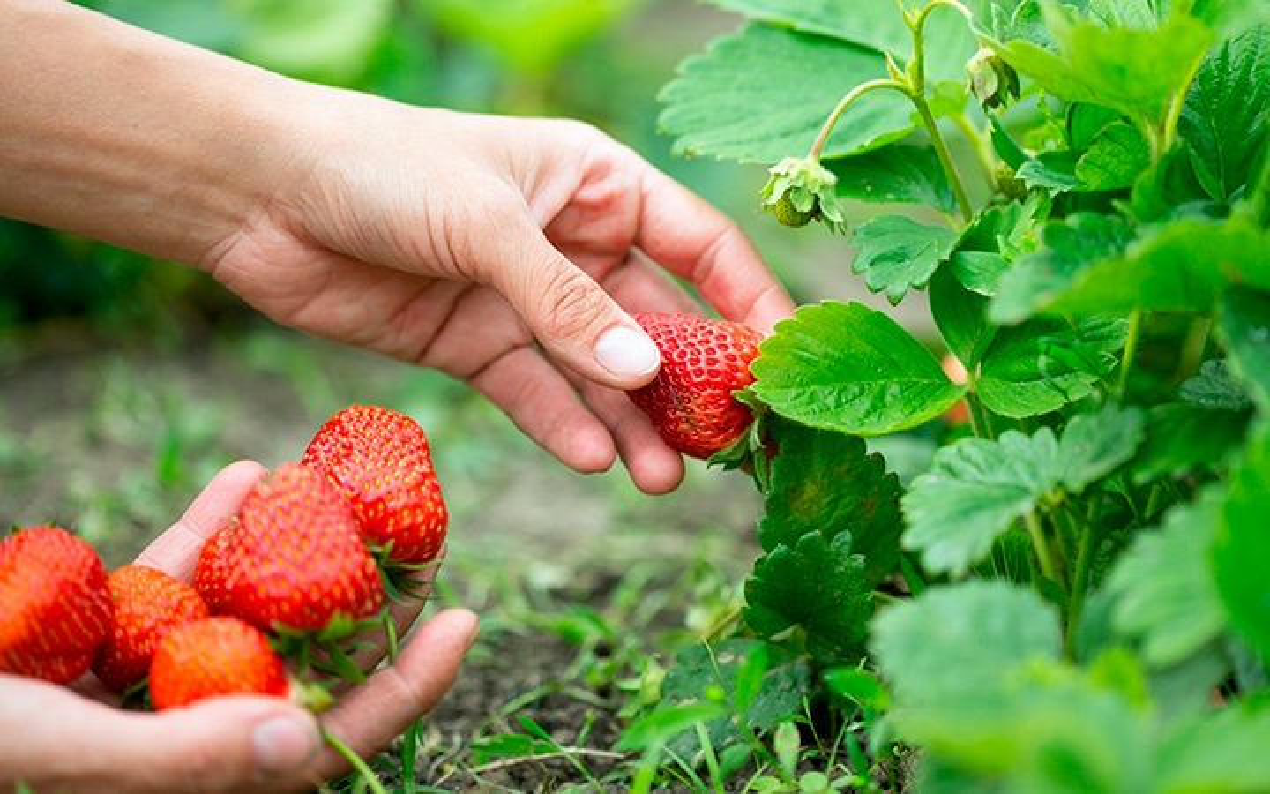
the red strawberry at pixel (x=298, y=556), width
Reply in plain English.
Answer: 4.2 cm wide.
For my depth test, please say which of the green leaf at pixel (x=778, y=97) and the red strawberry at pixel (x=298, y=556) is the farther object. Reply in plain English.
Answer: I think the green leaf.
